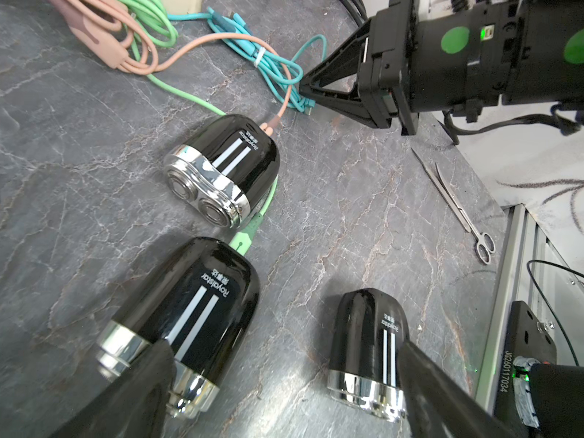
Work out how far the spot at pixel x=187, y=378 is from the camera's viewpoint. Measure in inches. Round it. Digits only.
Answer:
4
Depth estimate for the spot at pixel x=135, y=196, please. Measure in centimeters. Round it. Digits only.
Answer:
14
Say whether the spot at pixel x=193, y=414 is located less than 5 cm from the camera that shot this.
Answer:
No
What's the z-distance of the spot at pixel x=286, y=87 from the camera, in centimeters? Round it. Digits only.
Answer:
23
